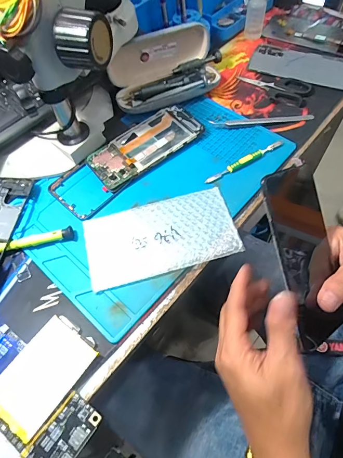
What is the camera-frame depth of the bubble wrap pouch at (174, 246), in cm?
35.4
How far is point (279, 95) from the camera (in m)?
0.464
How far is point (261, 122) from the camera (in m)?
0.431
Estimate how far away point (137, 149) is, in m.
0.412
